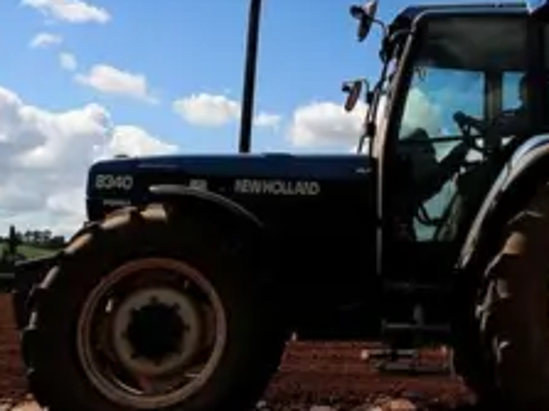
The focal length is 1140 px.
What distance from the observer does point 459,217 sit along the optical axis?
5969 mm

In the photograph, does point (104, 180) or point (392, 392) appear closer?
point (104, 180)

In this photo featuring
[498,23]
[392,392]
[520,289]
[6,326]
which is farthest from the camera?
[6,326]

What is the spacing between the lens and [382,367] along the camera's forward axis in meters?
5.68

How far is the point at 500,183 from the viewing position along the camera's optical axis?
5.50 meters

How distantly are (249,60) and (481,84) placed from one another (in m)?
1.42

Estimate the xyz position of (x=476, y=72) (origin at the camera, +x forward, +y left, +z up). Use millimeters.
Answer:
(6033, -1081, 715)

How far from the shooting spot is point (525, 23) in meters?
5.94

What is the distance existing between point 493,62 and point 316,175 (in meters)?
1.17

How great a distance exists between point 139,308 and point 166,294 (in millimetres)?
148

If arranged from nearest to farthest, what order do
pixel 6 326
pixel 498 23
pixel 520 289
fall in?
pixel 520 289 → pixel 498 23 → pixel 6 326

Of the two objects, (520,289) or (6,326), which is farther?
(6,326)

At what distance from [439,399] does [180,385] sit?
6.89ft

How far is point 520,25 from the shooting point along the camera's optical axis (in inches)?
234

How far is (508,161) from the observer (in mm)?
5806

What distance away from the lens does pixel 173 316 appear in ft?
18.9

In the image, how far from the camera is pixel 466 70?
19.8ft

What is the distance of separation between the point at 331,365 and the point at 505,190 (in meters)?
6.00

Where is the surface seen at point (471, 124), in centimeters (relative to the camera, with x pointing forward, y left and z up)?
(602, -105, 43)

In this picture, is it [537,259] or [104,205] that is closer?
[537,259]

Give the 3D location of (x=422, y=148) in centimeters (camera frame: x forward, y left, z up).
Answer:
(609, -79, 30)

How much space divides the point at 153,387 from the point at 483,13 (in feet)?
8.41

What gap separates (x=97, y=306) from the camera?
5.80m
